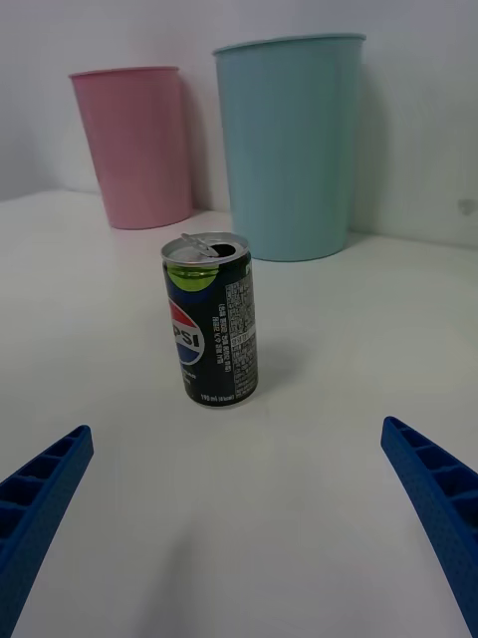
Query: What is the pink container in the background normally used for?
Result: Holding waste
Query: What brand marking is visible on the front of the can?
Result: A round Pepsi logo
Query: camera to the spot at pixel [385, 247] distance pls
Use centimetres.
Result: 49.2 centimeters
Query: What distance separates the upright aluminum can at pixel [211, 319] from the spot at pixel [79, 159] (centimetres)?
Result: 84.5 centimeters
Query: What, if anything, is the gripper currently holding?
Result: The gripper is not holding anything.
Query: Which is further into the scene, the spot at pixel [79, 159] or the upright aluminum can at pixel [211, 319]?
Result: the spot at pixel [79, 159]
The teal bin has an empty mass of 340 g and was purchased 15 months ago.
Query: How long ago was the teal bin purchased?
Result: The teal bin was purchased 15 months ago.
